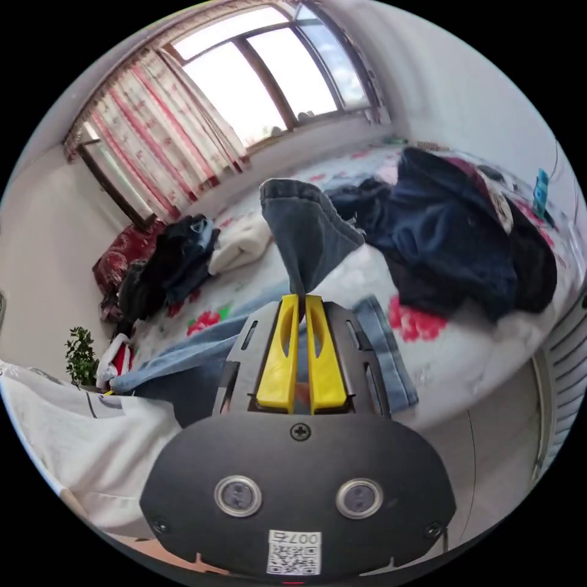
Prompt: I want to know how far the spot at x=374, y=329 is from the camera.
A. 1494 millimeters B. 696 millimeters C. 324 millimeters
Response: C.

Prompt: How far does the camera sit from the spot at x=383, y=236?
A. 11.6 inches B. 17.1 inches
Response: B.

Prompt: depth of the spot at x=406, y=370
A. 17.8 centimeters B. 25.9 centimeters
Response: B.

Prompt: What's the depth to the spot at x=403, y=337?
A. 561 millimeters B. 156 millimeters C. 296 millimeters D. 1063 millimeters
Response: C.

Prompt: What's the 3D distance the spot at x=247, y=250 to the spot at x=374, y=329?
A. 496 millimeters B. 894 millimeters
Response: A.

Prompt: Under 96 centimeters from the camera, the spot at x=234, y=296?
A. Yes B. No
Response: A.

